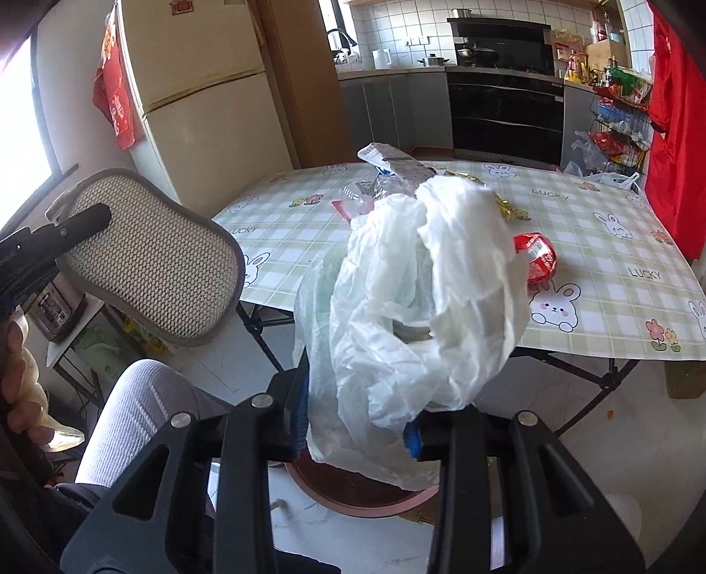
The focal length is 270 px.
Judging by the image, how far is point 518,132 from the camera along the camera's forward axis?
1.558 metres

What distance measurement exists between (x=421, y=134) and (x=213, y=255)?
7.577 ft

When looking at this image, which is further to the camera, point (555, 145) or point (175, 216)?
point (555, 145)

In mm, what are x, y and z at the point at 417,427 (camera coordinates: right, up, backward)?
(19, -43, -71)

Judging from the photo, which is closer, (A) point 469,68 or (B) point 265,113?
(B) point 265,113

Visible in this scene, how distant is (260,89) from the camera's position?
747 mm

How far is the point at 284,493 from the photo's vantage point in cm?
55.5

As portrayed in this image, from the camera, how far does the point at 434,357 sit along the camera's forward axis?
69mm

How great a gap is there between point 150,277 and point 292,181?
0.674m

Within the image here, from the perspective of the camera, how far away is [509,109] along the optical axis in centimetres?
146.7

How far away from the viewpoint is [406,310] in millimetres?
78

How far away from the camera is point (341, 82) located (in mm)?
1121

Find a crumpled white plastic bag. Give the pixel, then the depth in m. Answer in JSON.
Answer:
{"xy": [411, 305], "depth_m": 0.078}

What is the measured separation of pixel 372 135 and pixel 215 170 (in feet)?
3.575

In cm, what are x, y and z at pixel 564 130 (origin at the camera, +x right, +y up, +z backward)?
(153.7, 111.3, -129.1)

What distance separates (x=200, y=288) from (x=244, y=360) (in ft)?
2.803

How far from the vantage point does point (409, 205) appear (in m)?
0.085
